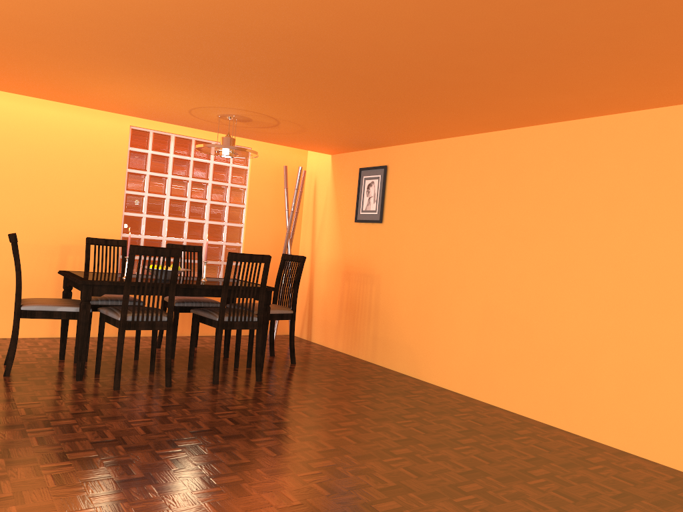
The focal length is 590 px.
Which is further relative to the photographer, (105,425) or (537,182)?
(537,182)

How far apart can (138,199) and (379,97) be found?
254cm

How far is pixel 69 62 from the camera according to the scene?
120 inches

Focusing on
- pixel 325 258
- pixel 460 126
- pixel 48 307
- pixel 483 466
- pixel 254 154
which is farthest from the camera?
pixel 325 258

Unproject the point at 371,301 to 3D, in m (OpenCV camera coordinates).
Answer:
(0.24, 0.36, 4.73)

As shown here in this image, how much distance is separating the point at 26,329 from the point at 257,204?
2.14m

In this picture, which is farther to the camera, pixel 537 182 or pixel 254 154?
pixel 254 154

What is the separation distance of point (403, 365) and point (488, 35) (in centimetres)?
271

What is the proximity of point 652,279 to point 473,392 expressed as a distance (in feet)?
4.45

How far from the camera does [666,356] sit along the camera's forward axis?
111 inches

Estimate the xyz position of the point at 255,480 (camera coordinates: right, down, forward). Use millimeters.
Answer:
(-320, 831, 2191)

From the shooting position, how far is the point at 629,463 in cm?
277

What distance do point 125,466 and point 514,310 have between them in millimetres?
2336

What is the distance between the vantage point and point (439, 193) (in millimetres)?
4167

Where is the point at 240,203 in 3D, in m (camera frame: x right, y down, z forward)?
(-0.92, -0.48, 5.37)

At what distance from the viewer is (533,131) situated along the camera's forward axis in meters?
3.53

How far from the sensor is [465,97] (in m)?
3.04

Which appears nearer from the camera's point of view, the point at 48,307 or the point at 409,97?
the point at 409,97

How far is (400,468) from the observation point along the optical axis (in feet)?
8.02

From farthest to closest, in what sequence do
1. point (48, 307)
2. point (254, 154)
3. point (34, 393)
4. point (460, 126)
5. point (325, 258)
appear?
point (325, 258) > point (254, 154) > point (460, 126) > point (48, 307) > point (34, 393)

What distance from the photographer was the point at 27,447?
2.32 m

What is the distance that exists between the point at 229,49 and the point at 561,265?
2.10 metres

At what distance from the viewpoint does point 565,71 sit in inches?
98.6
